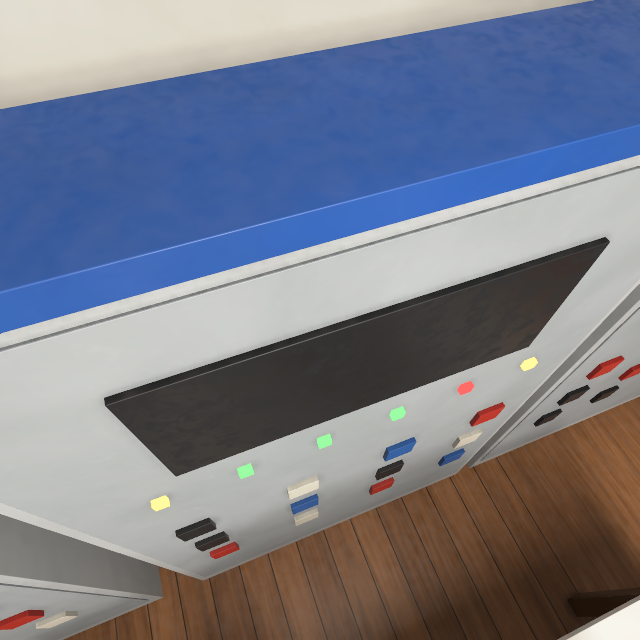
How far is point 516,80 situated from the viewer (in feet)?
1.825

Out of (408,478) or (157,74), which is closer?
(157,74)

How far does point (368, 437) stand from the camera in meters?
1.121

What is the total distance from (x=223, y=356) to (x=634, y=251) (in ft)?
2.461

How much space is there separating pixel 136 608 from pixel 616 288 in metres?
2.163

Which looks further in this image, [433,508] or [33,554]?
[433,508]

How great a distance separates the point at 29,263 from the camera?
384mm

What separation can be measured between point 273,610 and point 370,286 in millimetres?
1937

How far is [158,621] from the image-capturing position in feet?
6.343

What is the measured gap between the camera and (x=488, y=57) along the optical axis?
1.930 feet

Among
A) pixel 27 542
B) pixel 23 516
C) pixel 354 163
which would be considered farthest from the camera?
pixel 27 542

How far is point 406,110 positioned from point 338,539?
2.058 metres

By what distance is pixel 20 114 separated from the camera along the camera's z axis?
509mm

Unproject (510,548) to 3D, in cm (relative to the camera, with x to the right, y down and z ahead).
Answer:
(90.3, 108.3, 210.0)

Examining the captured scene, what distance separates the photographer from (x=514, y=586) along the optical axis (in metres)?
2.013

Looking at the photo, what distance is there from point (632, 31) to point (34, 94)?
0.884 m

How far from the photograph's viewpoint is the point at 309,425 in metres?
0.861

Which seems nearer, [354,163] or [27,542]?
[354,163]

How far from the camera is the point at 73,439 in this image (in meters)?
0.603

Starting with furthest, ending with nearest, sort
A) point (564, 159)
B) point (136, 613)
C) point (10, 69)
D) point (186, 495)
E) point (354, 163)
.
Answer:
point (136, 613) → point (186, 495) → point (10, 69) → point (564, 159) → point (354, 163)

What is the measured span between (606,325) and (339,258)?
1.005m

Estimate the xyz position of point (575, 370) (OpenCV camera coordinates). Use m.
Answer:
(0.796, 0.157, 1.380)

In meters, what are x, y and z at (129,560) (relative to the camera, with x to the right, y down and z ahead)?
(-0.725, 0.915, 1.686)
